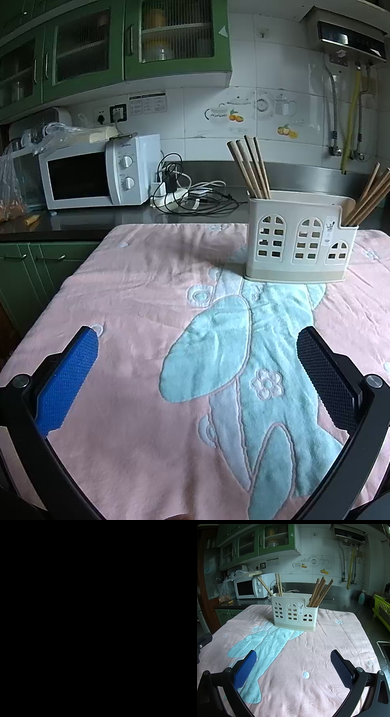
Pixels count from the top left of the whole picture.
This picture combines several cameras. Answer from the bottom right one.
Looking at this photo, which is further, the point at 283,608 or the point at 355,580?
the point at 355,580

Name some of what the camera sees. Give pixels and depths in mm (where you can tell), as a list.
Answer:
- soft pink towel (330, 650)
- white plastic caddy (294, 616): 365 mm

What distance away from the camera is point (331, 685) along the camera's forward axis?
0.585 ft

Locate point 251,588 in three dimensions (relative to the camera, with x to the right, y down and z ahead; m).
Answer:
(-0.441, -0.342, 0.848)

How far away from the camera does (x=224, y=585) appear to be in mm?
932

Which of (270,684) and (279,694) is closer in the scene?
(279,694)

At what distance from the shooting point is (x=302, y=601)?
1.067 ft

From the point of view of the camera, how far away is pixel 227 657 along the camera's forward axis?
24.8cm

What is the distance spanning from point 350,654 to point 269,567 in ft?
4.074

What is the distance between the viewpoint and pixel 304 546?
0.809 metres

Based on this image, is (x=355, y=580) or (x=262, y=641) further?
(x=355, y=580)

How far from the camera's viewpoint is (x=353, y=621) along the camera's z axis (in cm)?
44.9

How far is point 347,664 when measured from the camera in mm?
66

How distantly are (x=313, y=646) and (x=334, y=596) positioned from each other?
2.765 ft

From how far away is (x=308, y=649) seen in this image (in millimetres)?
297

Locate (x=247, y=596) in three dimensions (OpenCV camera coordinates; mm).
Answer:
(-515, -271, 914)

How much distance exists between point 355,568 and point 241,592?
1371 mm

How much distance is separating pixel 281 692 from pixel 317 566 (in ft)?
3.730
